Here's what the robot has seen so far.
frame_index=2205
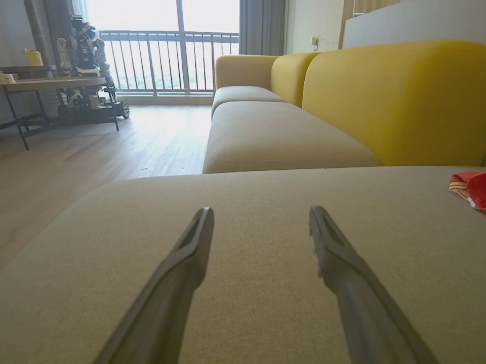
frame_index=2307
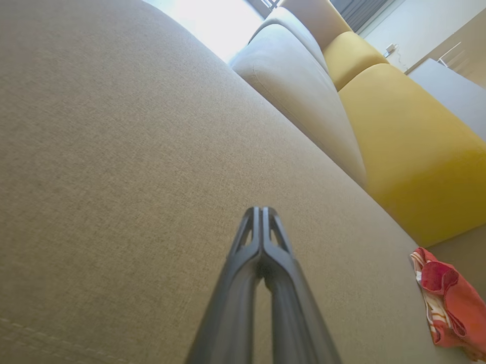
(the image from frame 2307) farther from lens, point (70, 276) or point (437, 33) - point (437, 33)
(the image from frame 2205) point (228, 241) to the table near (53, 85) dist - 235.7 cm
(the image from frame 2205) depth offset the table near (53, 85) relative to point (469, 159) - 126.4 cm
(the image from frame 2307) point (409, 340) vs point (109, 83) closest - point (109, 83)
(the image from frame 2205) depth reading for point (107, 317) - 23.5 cm
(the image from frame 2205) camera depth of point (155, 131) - 244.5 cm
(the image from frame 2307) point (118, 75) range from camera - 24.7 cm
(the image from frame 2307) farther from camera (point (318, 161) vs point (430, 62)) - point (430, 62)
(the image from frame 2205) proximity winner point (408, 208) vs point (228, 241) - point (228, 241)
